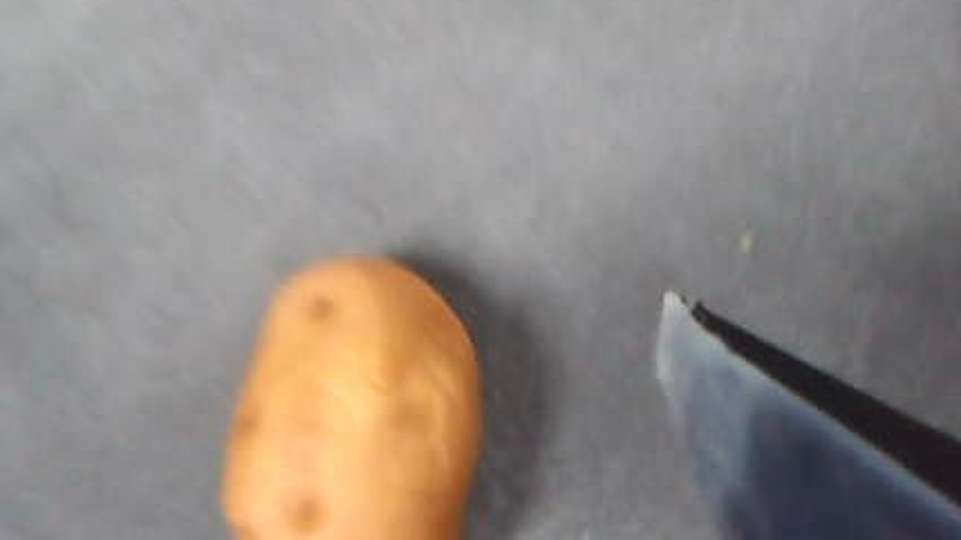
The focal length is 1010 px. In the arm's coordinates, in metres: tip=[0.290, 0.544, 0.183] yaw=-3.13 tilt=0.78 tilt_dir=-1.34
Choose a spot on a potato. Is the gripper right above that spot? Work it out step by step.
Potato: at (355, 438)
Where the gripper would land: (424, 409)
Gap right in the picture: about -0.015 m
Gap up in the picture: about -0.006 m
Picture right, in the arm's axes = (cos(yaw), sin(yaw)) = (cos(-3.13), sin(-3.13)) = (-1.000, -0.012)
Picture up, in the arm's axes = (-sin(yaw), cos(yaw)) = (0.012, -1.000)
Move = gap right * picture right + gap up * picture up = -0.015 * (-1.000, -0.012) + (-0.006) * (0.012, -1.000) = (0.015, 0.006) m
Target = tip + move = (0.290, 0.544) + (0.015, 0.006) = (0.305, 0.550) m
Length of the move = sqrt(0.015^2 + 0.006^2) = 0.016 m
Lined up (within 0.02 m)? 0.016 < 0.02, so yes
